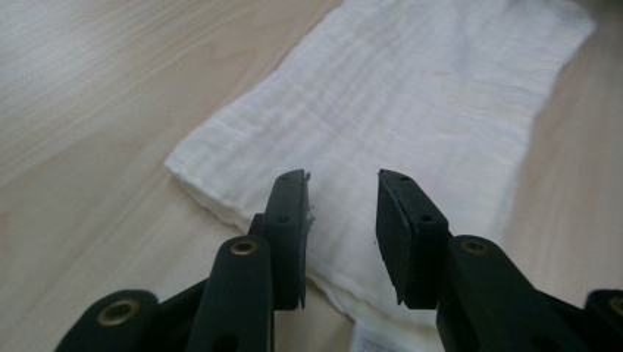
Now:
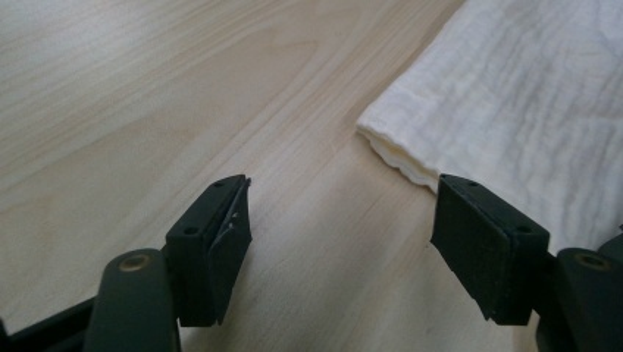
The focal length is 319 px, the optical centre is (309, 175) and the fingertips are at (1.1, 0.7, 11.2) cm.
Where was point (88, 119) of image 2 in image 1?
[41, 140]
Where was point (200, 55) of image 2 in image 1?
[146, 73]
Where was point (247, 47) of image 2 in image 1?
[190, 62]
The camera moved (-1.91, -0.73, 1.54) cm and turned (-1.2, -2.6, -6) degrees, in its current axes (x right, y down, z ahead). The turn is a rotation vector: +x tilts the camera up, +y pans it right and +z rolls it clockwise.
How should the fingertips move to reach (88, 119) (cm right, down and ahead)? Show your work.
In image 1: (41, 140)
Lens distortion: small, but the point shifts too little to triangulate reliably
Depth ≈ 12.3 cm
Right of the camera = (x − centre x) × depth ÷ focal length = (88 − 309) × 12.3 ÷ 319 = -8.5 cm
Down from the camera = (y − centre y) × depth ÷ focal length = (119 − 175) × 12.3 ÷ 319 = -2.2 cm
Offset = (right, down, depth) − fingertips = (-8.5, -2.2, 12.3) − (1.1, 0.7, 11.2) = (-9.6, -2.9, 1.1) cm
Is that point where the fingertips would close? no
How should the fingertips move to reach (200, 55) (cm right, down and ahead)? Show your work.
In image 1: (146, 73)
Lens distortion: small
Without the rotation = (146, 73) rotated by (1.2, 2.6, 6) degrees = (174, 52)
Disparity in x = 174 − 200 = -26 px
Pixels from centre = 174 − 309 = -135 px
Depth = (focal length × move right − pixels from centre × move ahead) ÷ disparity = (319 × (-1.91) − (-135) × 1.54) ÷ (-26) = (-609.29 − (-207.9)) ÷ (-26) = -401.39 ÷ (-26) = 15.4 cm
Right of the camera = (x − centre x) × depth ÷ focal length = (200 − 309) × 15.4 ÷ 319 = -5.3 cm
Down from the camera = (y − centre y) × depth ÷ focal length = (55 − 175) × 15.4 ÷ 319 = -5.8 cm
Offset = (right, down, depth) − fingertips = (-5.3, -5.8, 15.4) − (1.1, 0.7, 11.2) = (-6.4, -6.5, 4.2) cm
Is that point where the fingertips would close? no
